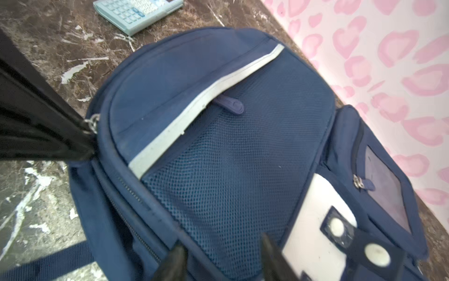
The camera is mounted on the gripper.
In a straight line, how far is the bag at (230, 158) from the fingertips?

1.8 inches.

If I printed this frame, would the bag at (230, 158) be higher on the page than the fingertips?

Yes.

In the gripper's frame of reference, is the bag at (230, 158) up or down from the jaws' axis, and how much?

0.9 inches up.

